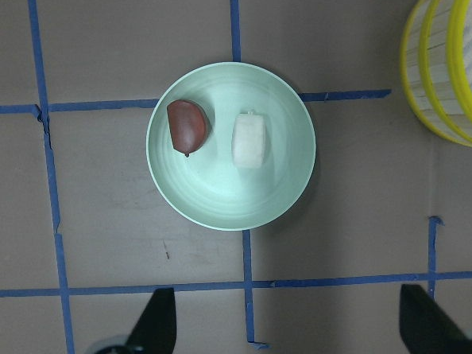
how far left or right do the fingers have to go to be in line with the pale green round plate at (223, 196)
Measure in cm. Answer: 5.6 cm to the left
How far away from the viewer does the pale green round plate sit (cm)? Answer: 46.4 cm
